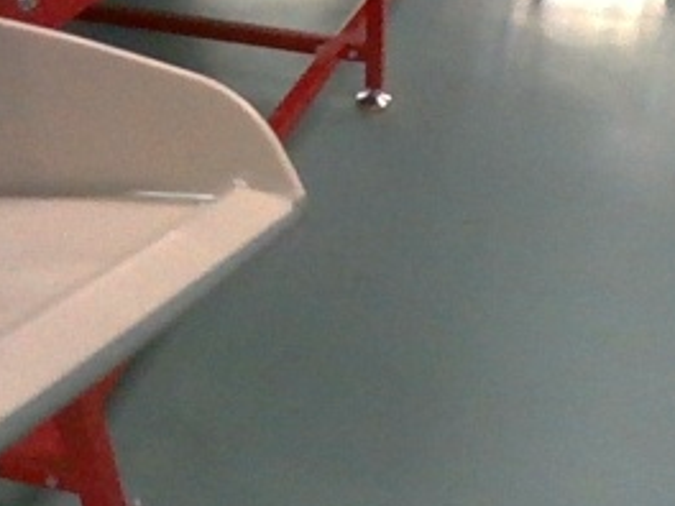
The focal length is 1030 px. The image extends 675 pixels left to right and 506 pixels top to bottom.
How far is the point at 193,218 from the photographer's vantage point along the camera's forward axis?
28.2 centimetres

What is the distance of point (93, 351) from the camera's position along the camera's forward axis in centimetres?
23.7

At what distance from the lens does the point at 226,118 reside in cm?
29.9

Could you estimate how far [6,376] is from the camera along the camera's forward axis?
0.228 metres

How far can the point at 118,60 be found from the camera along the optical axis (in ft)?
1.008

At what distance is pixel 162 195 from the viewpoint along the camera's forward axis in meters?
0.306

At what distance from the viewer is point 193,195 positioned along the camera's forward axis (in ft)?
0.995

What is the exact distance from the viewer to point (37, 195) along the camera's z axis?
31.6 cm
